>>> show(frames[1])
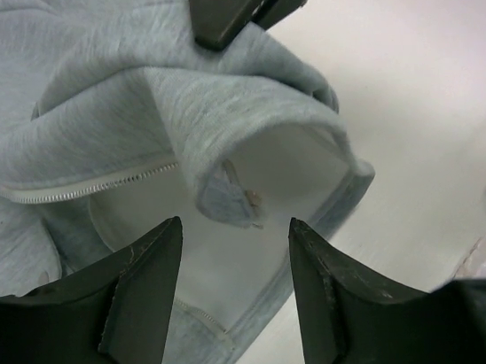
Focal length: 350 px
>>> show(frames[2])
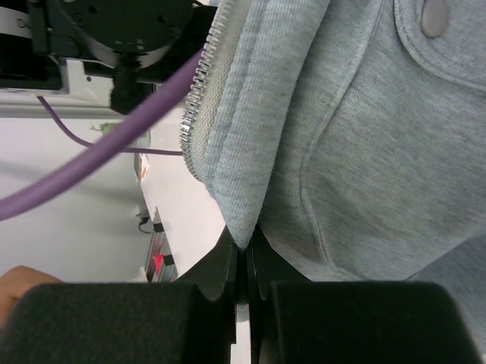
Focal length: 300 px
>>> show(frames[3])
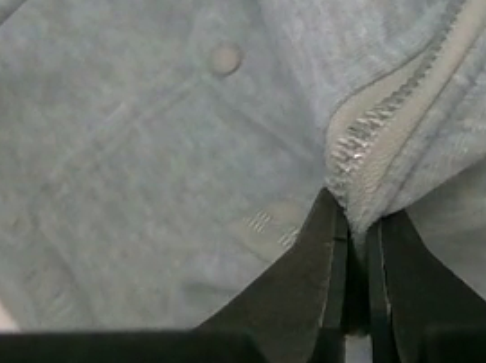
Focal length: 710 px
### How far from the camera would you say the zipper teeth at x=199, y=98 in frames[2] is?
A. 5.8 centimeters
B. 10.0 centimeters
B

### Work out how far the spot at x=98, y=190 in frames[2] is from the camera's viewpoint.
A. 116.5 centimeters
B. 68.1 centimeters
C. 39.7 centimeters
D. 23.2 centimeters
A

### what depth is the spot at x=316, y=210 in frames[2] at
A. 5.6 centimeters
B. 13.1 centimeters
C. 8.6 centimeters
B

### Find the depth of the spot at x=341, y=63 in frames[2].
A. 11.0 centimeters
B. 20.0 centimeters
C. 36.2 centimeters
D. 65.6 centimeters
A

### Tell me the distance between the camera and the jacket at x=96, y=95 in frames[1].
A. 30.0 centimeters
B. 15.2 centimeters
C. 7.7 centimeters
B

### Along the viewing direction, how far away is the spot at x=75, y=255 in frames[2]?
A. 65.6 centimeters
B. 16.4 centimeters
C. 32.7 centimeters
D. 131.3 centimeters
D

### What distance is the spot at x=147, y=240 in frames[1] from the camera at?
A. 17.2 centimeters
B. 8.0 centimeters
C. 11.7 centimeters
C

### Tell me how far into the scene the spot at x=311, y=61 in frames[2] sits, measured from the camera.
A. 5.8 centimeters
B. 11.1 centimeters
B

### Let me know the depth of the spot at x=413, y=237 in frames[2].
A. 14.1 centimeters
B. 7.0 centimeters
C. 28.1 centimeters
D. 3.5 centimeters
A

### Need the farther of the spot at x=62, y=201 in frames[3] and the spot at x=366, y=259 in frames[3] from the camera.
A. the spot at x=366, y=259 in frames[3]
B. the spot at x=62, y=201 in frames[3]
B

